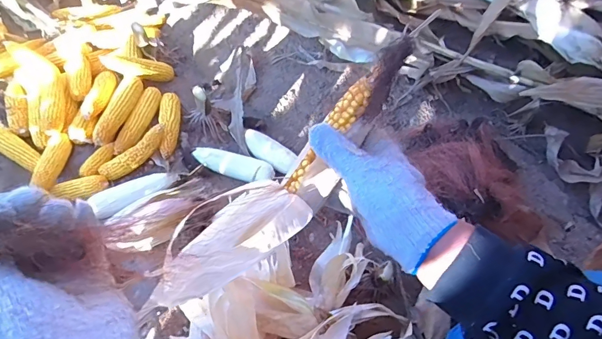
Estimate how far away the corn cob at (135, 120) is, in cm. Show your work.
Edge pixels: (158, 89), (117, 155)
Actual size ≈ 19.3 cm
Size in the image = √((158 - 117)² + (155 - 89)²) = 78 px
Focal length ≈ 400 px
Distance from the camera = focal length · actual size / size in the image = 400 · 19.3 / 78 = 99.0 cm
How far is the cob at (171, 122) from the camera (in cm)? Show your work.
Edge pixels: (169, 92), (169, 157)
Actual size ≈ 16.4 cm
Size in the image = 157 - 92 = 65 px
Distance from the camera = focal length · actual size / size in the image = 400 · 16.4 / 65 = 100.9 cm
